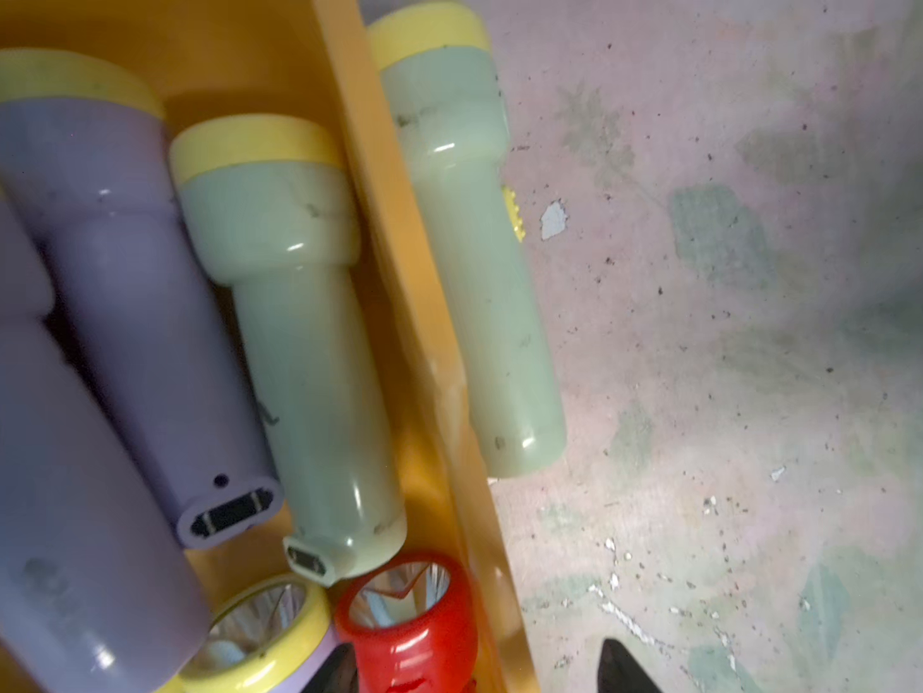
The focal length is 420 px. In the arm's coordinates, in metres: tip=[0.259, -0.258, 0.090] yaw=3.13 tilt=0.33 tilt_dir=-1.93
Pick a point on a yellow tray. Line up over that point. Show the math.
Yellow tray: pixel (235, 56)
Spot straight below the gripper: (475, 633)
Gap right in the picture ≈ -0.066 m
Gap up in the picture ≈ 0.144 m
Picture right, in the arm's axes = (cos(yaw), sin(yaw)) = (cos(3.13), sin(3.13)) = (-1.000, 0.012)
Picture up, in the arm's axes = (-sin(yaw), cos(yaw)) = (-0.012, -1.000)
Move = gap right × picture right + gap up × picture up = -0.066 × (-1.000, 0.012) + 0.144 × (-0.012, -1.000) = (0.064, -0.145) m
New position = tip + move = (0.259, -0.258) + (0.064, -0.145) = (0.323, -0.403) m
Distance to move = √(0.064² + (-0.145)²) = 0.158 m
Lined up already (within 0.02 m)? 0.158 ≥ 0.02, so no
